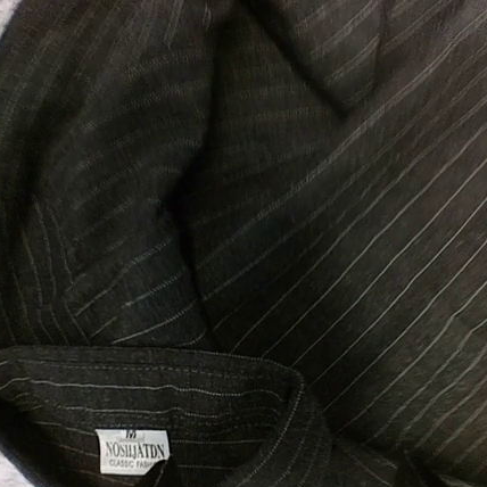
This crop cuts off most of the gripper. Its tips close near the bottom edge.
Please find the distance between the white sewn label and the gripper's fingertips. Tell me briefly.
=> 0.081 metres in a straight line.
